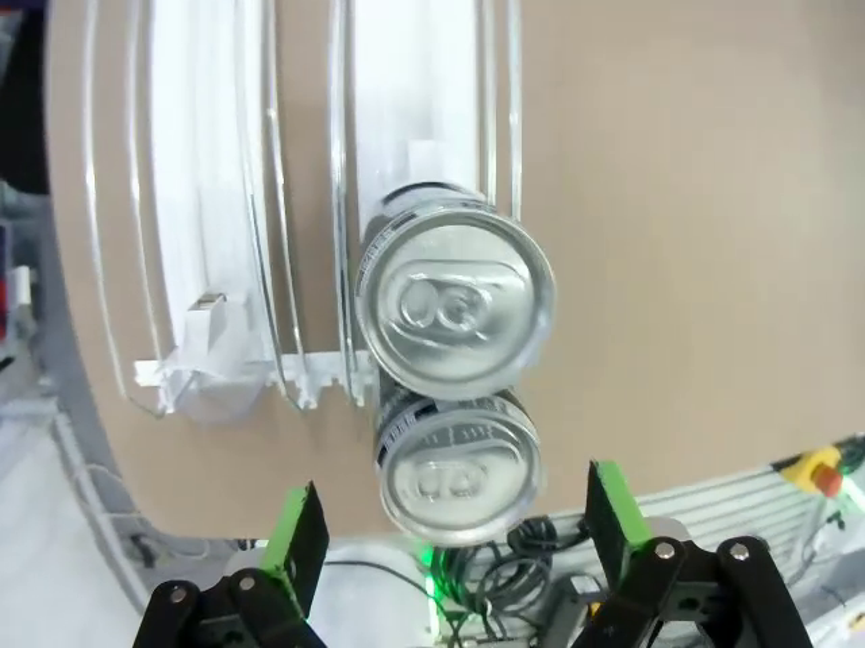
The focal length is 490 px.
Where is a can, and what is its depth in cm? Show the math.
Location: (454, 289)
Edges: (359, 273), (552, 314)
Apparent size = √((552 - 359)² + (314 - 273)²) = 197 px
Real size ≈ 5.4 cm
Depth = focal length · real size / apparent size = 490 · 5.4 / 197 = 13.4 cm
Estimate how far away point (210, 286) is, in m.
0.26
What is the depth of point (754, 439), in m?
0.36
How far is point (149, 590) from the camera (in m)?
1.45
